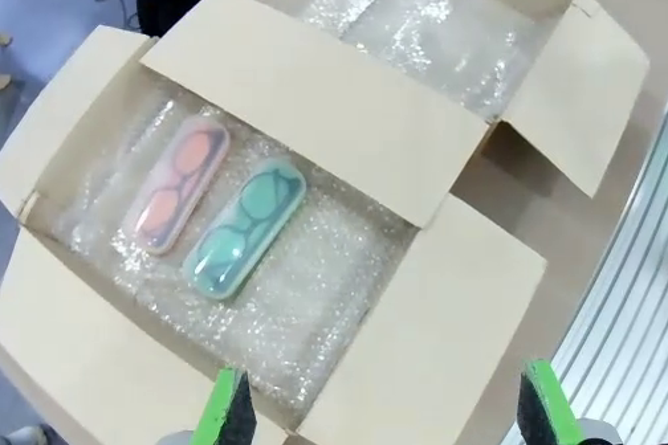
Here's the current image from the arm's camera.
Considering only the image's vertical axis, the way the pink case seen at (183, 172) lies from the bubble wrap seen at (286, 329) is up.
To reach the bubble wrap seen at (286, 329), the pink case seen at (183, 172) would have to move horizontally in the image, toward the right.
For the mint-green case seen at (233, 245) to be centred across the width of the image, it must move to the right.
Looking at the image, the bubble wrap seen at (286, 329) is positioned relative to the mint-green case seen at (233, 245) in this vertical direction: down.
